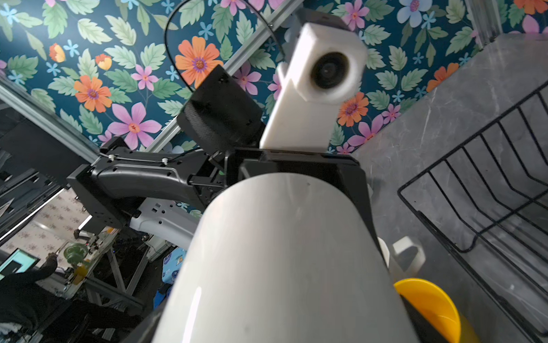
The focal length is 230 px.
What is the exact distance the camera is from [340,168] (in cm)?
15.4

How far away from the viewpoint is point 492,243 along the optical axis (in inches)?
12.19

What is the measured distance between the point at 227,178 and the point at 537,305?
1.211 ft

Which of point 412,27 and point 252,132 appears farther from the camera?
point 412,27

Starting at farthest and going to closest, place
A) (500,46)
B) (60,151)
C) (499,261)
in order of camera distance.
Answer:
(60,151) > (500,46) > (499,261)

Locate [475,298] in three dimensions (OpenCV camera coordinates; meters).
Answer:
(0.263, 0.156, 0.288)

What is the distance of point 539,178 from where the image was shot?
0.32 metres

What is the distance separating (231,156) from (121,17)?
62.5cm

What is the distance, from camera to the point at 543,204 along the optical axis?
0.969ft

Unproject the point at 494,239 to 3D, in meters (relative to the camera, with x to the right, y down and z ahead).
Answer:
(0.312, 0.090, 0.312)

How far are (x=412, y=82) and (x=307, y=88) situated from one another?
27.10 inches

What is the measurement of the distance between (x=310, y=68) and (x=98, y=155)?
767 millimetres

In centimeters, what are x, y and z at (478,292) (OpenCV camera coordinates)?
(26.9, 14.9, 29.0)

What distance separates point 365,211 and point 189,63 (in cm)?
62.9

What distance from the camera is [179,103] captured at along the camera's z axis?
2.159ft

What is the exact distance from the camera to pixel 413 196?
44.7 centimetres

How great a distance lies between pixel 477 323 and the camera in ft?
0.89

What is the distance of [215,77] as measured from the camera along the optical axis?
0.21 metres

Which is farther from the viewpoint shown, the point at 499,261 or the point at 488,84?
the point at 488,84

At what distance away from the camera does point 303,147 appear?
0.539 ft

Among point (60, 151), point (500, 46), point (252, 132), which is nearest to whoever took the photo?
point (252, 132)

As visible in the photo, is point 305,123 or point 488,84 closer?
point 305,123

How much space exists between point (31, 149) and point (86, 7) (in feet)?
1.55
